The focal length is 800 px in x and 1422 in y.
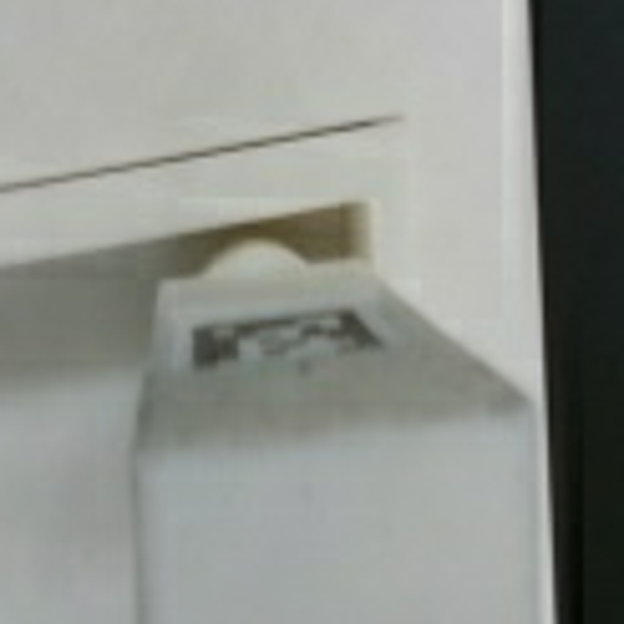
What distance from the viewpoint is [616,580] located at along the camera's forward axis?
0.164 metres

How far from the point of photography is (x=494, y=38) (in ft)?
0.411

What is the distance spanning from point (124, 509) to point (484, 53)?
3.14 inches

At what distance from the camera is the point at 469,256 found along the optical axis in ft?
0.417

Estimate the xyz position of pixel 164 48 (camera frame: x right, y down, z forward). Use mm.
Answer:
(-22, -22, 119)

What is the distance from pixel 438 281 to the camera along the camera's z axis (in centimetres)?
12.7

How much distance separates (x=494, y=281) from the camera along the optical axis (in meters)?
0.128

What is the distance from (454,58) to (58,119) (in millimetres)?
60

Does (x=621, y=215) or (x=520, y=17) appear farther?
(x=621, y=215)

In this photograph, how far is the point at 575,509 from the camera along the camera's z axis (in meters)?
0.162

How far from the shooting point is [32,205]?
0.118 meters

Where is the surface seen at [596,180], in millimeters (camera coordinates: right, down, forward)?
(55, -14, 158)

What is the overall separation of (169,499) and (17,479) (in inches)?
3.88

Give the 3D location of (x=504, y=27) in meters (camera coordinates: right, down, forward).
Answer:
(0.030, -0.025, 0.125)

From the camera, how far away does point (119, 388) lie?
0.487 feet

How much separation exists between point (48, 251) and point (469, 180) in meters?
0.065

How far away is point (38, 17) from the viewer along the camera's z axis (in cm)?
11.6

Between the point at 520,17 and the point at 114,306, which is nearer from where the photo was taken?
the point at 520,17

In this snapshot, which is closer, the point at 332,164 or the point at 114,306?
the point at 332,164

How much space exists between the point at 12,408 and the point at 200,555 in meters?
0.098
